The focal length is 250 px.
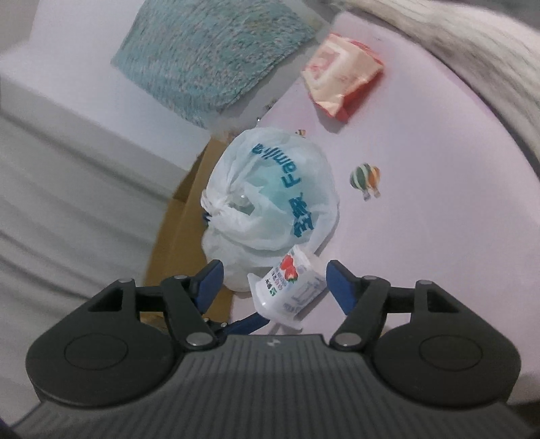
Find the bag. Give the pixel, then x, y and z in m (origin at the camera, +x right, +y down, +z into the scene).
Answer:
[270, 199], at (-0.003, -0.007, 0.256)

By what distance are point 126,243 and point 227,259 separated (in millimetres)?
1496

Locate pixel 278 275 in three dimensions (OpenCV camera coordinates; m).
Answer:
(0.005, 0.063, 0.229)

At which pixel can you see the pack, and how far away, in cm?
[290,287], 21.6 cm

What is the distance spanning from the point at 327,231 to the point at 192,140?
190.2 cm

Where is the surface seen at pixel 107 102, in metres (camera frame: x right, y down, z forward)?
(-1.271, -0.803, 1.510)

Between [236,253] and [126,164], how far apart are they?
174.9 centimetres

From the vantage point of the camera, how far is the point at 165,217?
66.3 cm

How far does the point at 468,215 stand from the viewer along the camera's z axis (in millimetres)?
140

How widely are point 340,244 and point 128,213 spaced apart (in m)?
1.73

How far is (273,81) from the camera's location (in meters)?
1.78

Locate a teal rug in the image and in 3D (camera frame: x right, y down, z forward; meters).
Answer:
(216, 51), at (-0.420, -1.152, 1.583)

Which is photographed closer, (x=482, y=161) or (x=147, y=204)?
(x=482, y=161)

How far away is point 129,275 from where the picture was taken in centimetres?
138.4

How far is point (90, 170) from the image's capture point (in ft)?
4.92

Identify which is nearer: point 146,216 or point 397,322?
point 397,322

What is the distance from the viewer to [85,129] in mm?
1381

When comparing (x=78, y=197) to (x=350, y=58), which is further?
(x=78, y=197)

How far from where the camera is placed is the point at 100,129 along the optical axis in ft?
4.61

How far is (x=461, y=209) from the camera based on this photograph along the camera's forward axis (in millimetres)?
146
